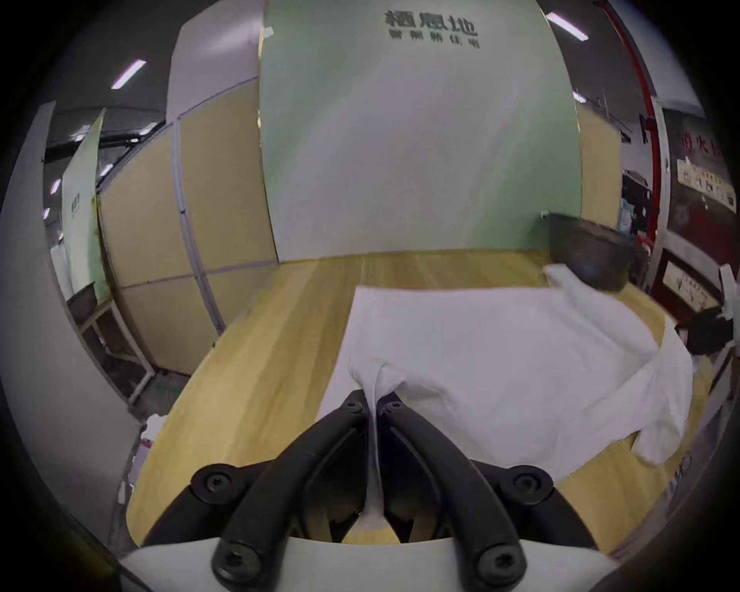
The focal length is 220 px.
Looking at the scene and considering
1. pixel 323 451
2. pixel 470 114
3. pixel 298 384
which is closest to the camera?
pixel 323 451

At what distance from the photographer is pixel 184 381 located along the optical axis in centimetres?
102.2

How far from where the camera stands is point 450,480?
4.5 centimetres

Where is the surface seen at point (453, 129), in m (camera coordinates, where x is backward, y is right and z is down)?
(-0.493, 0.242, -0.491)

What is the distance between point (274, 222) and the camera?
63.7 centimetres

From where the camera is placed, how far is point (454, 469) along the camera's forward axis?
0.160 ft

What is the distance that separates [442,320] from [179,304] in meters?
1.140

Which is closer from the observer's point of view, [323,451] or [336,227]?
[323,451]

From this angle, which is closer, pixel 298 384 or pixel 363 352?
pixel 298 384

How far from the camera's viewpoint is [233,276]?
28.72 inches

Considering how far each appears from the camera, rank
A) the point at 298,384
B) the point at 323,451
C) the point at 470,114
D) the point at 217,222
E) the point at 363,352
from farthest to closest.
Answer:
the point at 217,222, the point at 470,114, the point at 363,352, the point at 298,384, the point at 323,451

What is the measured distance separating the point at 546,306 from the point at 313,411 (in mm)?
451

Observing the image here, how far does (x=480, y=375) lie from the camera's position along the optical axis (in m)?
0.246

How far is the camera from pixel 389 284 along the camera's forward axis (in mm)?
503

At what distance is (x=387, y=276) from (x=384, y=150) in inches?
14.42

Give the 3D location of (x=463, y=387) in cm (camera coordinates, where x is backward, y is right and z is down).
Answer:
(-23.3, 11.1, 10.8)

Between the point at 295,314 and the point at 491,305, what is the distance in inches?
15.01

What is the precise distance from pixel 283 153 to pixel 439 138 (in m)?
0.462

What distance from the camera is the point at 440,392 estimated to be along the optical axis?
0.231 meters

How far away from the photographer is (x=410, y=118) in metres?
0.487

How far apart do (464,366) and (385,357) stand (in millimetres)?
111

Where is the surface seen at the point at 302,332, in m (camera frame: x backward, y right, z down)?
(-0.370, -0.119, 0.061)

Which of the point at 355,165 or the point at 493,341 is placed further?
the point at 355,165
